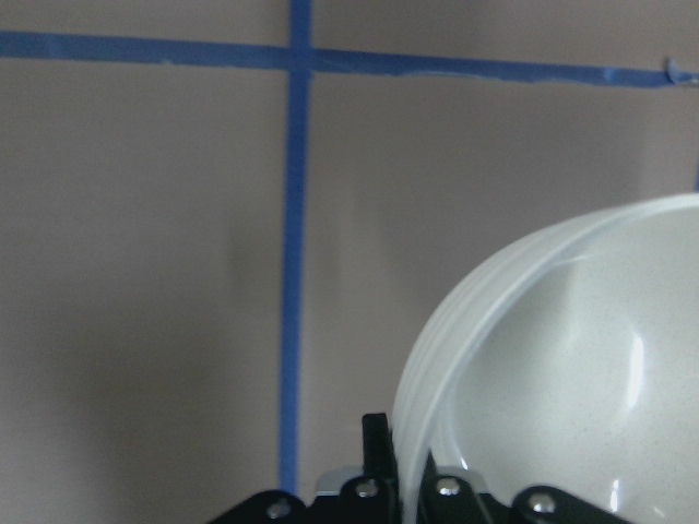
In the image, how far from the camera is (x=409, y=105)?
0.24m

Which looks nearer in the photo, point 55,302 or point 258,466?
point 55,302

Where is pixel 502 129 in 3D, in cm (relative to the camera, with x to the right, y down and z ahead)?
(7.7, -6.9, 26.0)

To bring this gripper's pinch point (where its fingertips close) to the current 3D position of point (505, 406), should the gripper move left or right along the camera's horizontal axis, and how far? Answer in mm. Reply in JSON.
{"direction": "right", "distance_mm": 45}

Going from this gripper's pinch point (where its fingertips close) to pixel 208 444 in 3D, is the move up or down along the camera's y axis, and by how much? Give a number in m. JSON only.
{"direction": "down", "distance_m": 0.031}

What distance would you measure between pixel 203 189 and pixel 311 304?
74 mm

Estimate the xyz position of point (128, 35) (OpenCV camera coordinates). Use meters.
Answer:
(-0.092, -0.094, 0.207)

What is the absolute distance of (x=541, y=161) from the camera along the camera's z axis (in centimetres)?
27.0

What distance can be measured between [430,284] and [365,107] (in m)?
0.10

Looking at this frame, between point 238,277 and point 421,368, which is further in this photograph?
point 238,277

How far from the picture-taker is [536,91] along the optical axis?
0.26 metres

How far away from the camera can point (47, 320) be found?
8.61 inches

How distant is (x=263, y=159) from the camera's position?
0.757 feet

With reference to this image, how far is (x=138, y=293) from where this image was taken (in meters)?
0.23

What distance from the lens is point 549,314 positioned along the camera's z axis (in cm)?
18.0

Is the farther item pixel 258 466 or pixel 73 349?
pixel 258 466

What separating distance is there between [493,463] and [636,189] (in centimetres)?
18.8

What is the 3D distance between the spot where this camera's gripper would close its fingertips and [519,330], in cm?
6.3

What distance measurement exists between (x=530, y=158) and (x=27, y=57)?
0.766 ft

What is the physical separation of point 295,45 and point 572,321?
0.537ft

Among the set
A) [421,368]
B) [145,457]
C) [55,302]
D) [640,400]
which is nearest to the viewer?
[421,368]

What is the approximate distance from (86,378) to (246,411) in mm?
74

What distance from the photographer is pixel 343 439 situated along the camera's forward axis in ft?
0.88

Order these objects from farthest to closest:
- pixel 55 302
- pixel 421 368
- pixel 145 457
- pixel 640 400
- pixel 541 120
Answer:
pixel 541 120
pixel 145 457
pixel 55 302
pixel 640 400
pixel 421 368

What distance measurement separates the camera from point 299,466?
10.35 inches

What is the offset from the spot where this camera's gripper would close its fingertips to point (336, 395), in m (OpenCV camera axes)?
(-0.020, 0.011, 0.101)

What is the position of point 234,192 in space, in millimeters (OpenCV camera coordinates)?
(-54, -32, 230)
